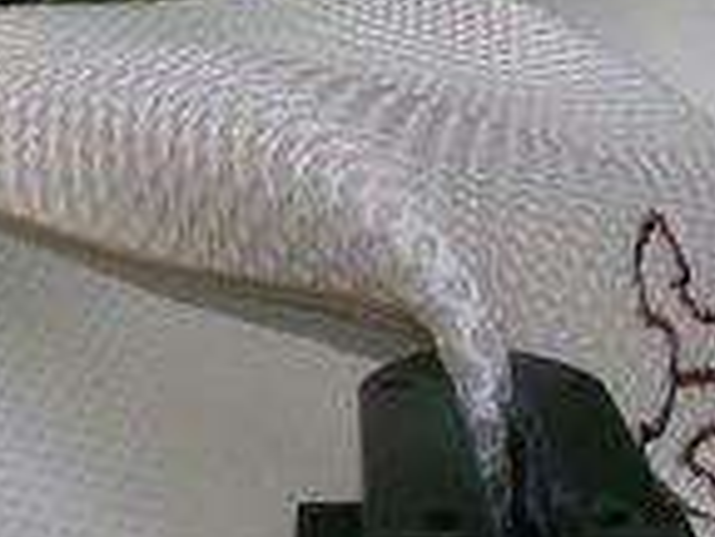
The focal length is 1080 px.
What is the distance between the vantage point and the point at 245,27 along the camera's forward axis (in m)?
0.294

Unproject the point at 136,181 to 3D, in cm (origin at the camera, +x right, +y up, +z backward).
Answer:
(-3.1, 1.2, -15.4)

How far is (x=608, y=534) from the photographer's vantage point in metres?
0.074

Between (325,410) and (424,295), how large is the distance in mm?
127

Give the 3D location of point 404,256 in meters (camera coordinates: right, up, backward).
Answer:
(0.005, 0.001, -0.119)

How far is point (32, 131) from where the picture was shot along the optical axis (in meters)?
0.167

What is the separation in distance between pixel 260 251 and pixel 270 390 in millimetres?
101

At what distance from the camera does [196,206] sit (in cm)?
14.6

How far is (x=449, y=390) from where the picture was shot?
0.102 metres

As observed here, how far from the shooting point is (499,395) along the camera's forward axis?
10.3 centimetres

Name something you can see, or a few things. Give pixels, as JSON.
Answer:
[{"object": "cream mesh laundry bag", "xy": [151, 121]}]

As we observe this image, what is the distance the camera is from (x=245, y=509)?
220mm

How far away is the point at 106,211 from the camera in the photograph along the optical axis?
0.526ft
